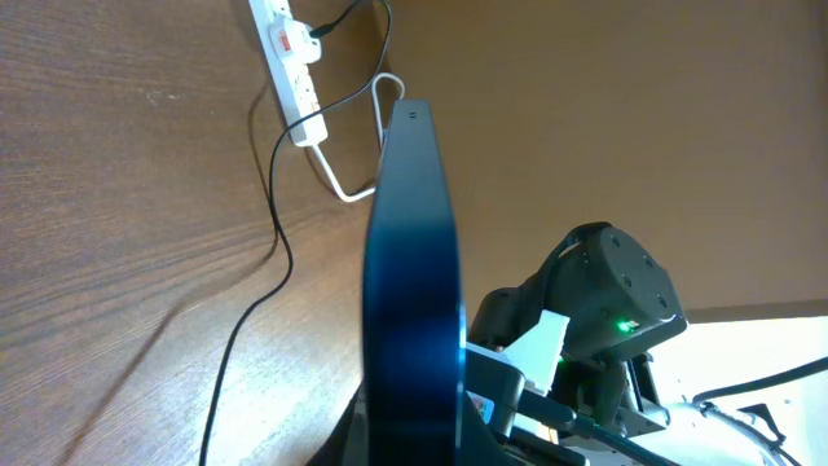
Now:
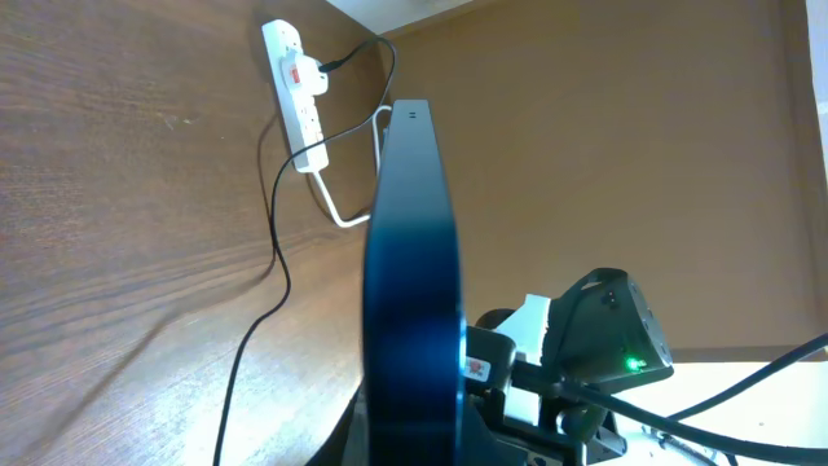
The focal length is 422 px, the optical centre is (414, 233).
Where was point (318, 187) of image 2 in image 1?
[318, 160]
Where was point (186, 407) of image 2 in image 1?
[195, 394]
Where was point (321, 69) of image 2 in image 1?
[312, 34]
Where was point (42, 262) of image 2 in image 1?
[23, 253]
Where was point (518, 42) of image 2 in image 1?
out of view
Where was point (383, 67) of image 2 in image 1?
[380, 32]
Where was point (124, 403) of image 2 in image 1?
[128, 394]
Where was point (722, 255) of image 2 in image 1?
[745, 210]
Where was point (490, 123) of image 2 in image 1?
[495, 84]
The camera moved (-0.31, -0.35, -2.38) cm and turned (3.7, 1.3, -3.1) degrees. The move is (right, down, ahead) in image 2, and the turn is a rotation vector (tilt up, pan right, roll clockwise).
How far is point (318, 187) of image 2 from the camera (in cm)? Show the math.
Match in image 1: (318, 160)
Lens distortion: small
Corrected for the turn = (318, 160) rotated by (-3.7, -1.3, 3.1) degrees = (312, 182)
Shift in x = 312 − 318 = -6 px, too small to triangulate
Depth by eye ≈ 61.4 cm
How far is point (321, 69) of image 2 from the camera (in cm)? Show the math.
Match in image 1: (312, 34)
Lens distortion: small
Corrected for the turn = (312, 34) rotated by (-3.7, -1.3, 3.1) degrees = (315, 60)
Shift in y = 60 − 69 = -9 px, too small to triangulate
Depth by eye ≈ 56.8 cm
